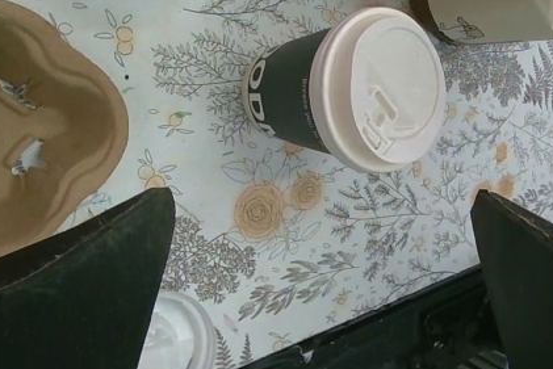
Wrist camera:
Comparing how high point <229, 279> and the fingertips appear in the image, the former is lower.
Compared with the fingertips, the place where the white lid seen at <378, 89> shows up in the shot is higher.
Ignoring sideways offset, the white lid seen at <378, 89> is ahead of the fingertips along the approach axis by 108 mm.
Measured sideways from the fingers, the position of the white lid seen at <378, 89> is 27 mm right.
